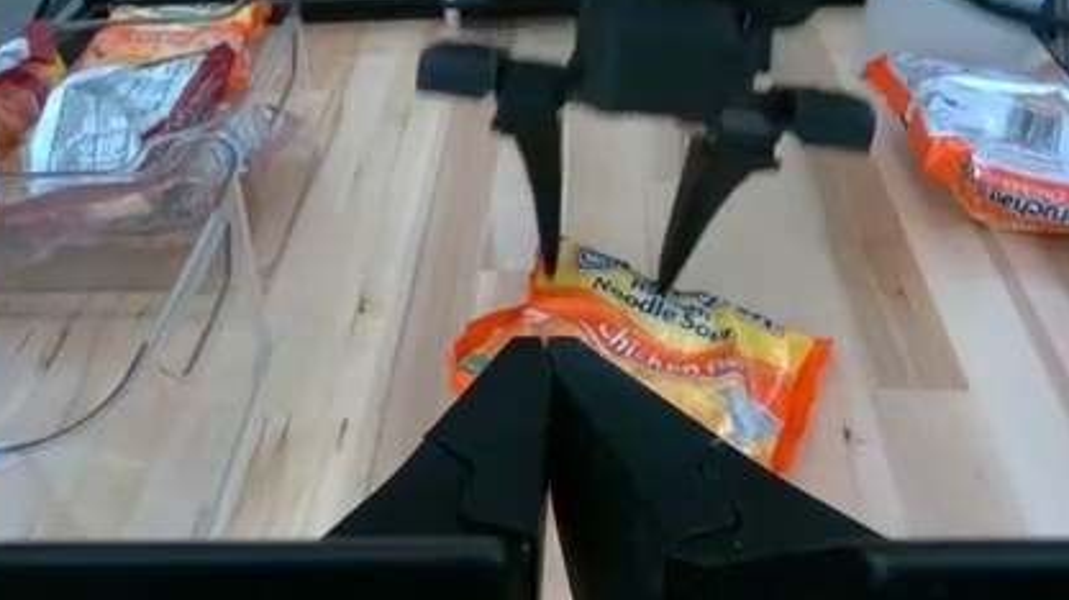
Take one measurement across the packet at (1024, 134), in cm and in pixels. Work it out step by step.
Physical span ~ 8.1 cm
Opposite edges: (1011, 226), (1033, 79)
Span in pixels = sqrt((1033 - 1011)**2 + (226 - 79)**2) = 149 px
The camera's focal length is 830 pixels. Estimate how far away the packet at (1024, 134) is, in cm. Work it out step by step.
Distance = focal length * physical span / span in pixels = 830 * 8.1 / 149 = 45.1 cm
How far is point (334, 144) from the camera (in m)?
0.560
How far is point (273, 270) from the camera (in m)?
0.465
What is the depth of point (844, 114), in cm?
32.0
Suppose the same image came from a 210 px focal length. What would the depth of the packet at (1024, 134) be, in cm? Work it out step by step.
Distance = focal length * physical span / span in pixels = 210 * 8.1 / 149 = 11.4 cm
